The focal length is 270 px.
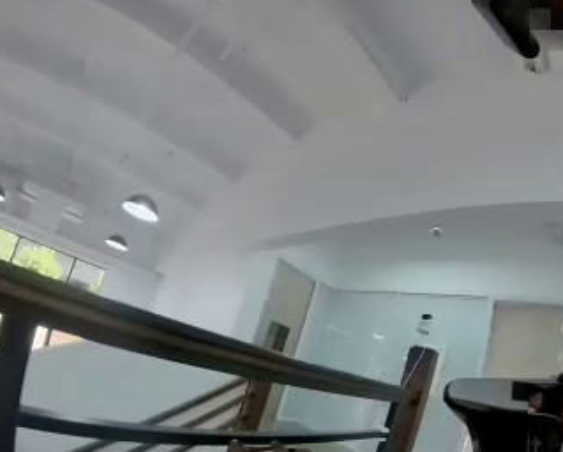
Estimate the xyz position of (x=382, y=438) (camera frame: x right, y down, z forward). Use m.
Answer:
(0.480, 0.948, 0.916)

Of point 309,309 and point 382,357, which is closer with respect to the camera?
point 382,357

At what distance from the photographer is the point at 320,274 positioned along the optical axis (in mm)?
4480

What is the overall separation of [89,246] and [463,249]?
7.54 meters

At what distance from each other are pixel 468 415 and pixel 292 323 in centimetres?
410.9

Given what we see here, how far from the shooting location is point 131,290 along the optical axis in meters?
6.20

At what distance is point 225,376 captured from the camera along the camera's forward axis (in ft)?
6.75

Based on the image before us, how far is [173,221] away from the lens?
6.44 meters

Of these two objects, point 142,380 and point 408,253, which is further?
point 408,253

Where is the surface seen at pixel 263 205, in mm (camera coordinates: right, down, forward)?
(-232, -272, 3653)

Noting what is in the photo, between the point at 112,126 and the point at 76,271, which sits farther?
the point at 76,271

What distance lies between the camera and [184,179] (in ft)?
16.95

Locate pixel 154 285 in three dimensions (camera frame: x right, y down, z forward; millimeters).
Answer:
(-3381, 1413, 6627)

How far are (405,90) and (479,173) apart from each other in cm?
139.0

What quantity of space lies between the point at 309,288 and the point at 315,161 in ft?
7.15

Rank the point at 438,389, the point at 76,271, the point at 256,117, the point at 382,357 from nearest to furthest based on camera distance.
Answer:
the point at 438,389
the point at 382,357
the point at 256,117
the point at 76,271

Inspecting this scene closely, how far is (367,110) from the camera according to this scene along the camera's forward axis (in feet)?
9.90

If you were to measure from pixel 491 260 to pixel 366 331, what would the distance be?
2056 mm

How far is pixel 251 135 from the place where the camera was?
4.07 meters

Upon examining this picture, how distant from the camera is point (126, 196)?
19.455 feet

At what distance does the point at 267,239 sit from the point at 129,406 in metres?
2.24

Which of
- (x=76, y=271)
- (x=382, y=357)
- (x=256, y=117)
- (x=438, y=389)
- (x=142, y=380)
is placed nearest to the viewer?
(x=142, y=380)

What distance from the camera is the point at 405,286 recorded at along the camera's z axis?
12.084ft
